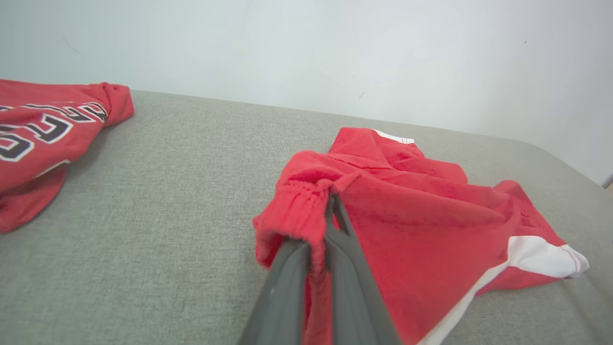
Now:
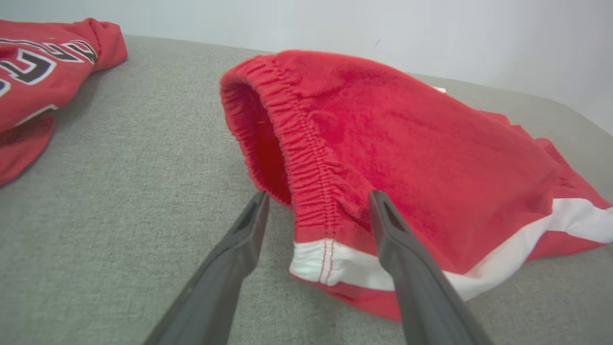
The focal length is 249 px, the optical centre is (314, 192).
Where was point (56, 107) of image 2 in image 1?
[69, 161]
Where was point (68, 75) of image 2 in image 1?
[81, 134]
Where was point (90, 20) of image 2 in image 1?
[104, 84]
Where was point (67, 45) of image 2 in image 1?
[83, 107]
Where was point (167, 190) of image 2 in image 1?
[156, 233]
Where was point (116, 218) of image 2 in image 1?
[111, 258]
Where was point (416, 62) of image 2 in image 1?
[397, 111]
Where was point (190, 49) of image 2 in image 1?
[189, 105]
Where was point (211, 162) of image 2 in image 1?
[197, 208]
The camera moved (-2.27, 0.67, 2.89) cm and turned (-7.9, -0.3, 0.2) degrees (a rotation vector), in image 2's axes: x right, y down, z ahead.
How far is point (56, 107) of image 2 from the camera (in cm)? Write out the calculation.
Match in image 1: (69, 161)
Lens distortion: too large to triangulate
Depth ≈ 15.2 cm
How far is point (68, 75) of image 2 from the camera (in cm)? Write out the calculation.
Match in image 1: (81, 134)
Lens distortion: too large to triangulate
Depth ≈ 16.2 cm
